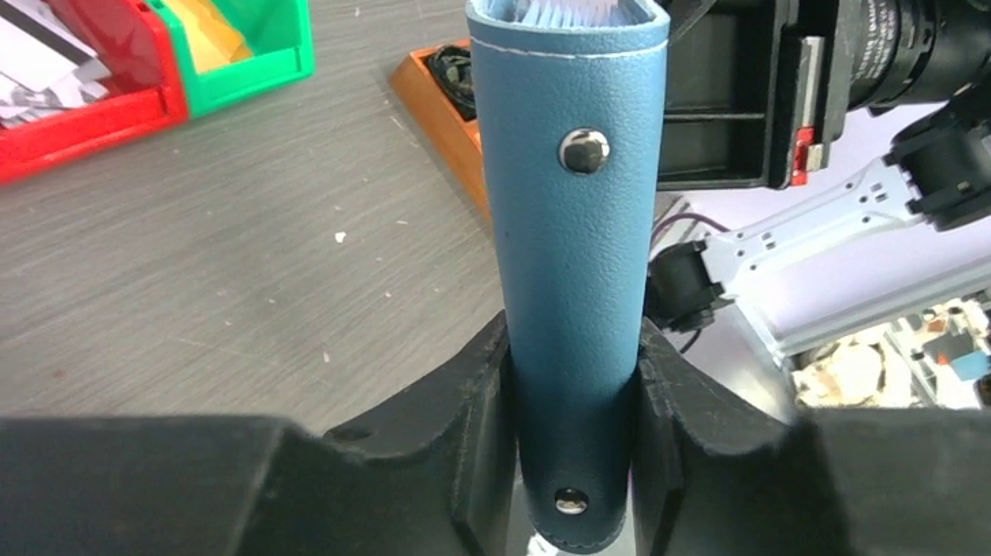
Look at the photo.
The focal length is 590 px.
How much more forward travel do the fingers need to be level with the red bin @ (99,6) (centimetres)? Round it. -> 29 centimetres.
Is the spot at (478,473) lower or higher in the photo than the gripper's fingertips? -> Lower.
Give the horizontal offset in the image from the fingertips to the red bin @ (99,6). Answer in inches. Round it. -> Left by 12 inches.
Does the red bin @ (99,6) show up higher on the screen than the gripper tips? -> Yes.
